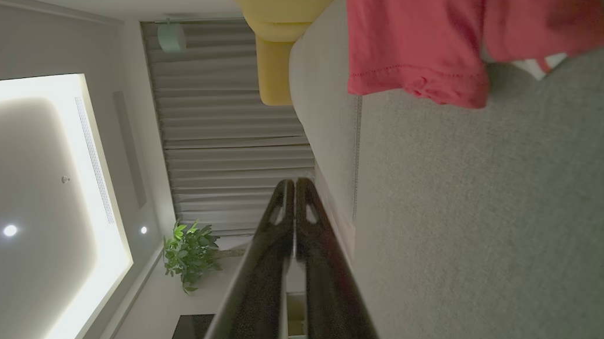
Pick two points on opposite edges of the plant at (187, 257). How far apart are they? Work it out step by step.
Real size ≈ 56.9 cm
Edge pixels: (165, 259), (214, 255)
Size in the image = √((214 − 165)² + (259 − 255)²) = 49 px
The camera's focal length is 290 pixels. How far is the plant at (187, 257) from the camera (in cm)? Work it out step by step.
Distance from the camera = focal length × real size ÷ size in the image = 290 × 56.9 ÷ 49 = 336.8 cm
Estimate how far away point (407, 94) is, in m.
0.235
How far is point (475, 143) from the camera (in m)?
0.159
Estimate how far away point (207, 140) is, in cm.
384.3
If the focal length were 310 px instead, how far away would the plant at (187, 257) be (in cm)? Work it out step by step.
Distance from the camera = focal length × real size ÷ size in the image = 310 × 56.9 ÷ 49 = 360.0 cm
